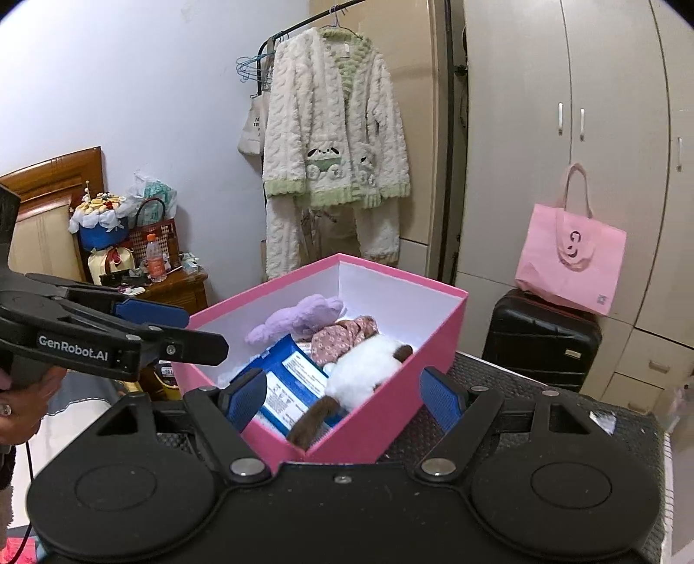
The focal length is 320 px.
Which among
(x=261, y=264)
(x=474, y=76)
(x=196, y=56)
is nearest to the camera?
(x=474, y=76)

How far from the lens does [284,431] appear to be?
28.3cm

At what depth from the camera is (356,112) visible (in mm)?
982

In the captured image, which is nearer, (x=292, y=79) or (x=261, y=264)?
(x=292, y=79)

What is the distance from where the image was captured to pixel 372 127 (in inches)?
41.48

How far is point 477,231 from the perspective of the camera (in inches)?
40.46

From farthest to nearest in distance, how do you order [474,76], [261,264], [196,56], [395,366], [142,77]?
[261,264], [196,56], [142,77], [474,76], [395,366]

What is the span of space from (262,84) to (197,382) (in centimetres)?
147.2

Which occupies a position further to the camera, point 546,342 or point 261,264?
point 261,264

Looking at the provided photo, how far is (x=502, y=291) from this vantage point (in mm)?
1043

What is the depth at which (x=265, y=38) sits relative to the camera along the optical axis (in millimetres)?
1178

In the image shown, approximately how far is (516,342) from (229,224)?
1349mm

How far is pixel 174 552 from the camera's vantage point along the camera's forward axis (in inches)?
1.30

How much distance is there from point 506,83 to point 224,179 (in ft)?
4.154

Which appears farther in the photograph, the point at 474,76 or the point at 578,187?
the point at 474,76

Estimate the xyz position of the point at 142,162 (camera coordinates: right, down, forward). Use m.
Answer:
(-0.850, -0.595, 1.093)

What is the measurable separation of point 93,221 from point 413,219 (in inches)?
48.80

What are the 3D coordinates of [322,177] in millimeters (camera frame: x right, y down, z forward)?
(-63, -398, 986)

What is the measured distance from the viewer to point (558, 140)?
2.400ft

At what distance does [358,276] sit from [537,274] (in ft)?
2.110

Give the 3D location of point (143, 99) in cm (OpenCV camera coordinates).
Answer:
(-83.6, -85.0, 96.5)

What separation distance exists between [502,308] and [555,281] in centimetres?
18.2

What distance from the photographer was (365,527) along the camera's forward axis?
41mm
